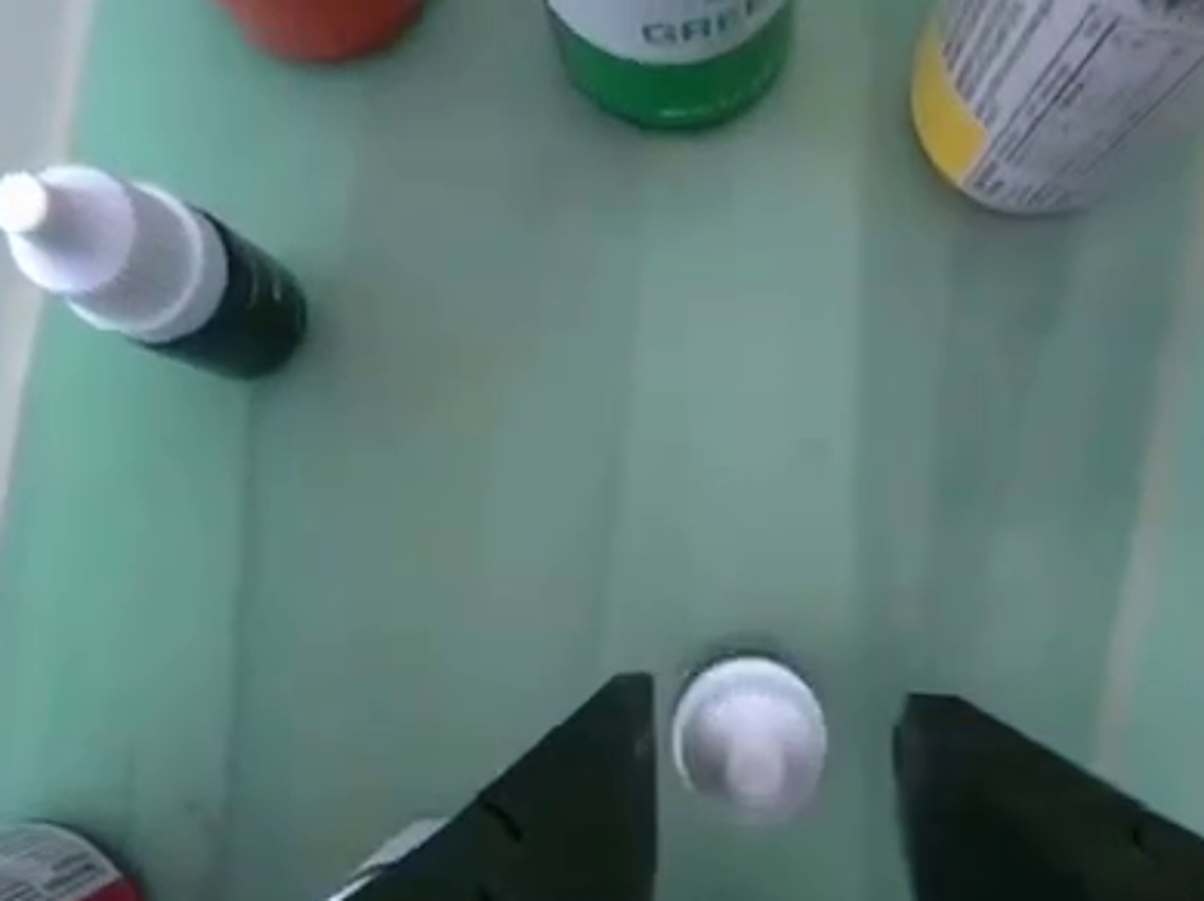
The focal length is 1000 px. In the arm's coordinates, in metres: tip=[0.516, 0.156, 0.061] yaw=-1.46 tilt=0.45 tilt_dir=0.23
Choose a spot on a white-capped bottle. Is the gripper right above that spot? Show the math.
White-capped bottle: pixel (751, 729)
Where the gripper would land: (788, 723)
Error right in the image ≈ -0.004 m
Error up in the image ≈ 0.000 m
Image right, in the arm's axes = (cos(yaw), sin(yaw)) = (cos(-1.46), sin(-1.46)) = (0.111, -0.994)
Image up, in the arm's axes = (-sin(yaw), cos(yaw)) = (0.994, 0.111)
Move = error right × image right + error up × image up = -0.004 × (0.111, -0.994) + 0.000 × (0.994, 0.111) = (0.000, 0.004) m
Target = tip + move = (0.516, 0.156) + (0.000, 0.004) = (0.516, 0.160) m
Distance to move = √(0.000² + 0.004²) = 0.004 m
Lined up (within 0.02 m)? 0.004 < 0.02, so yes
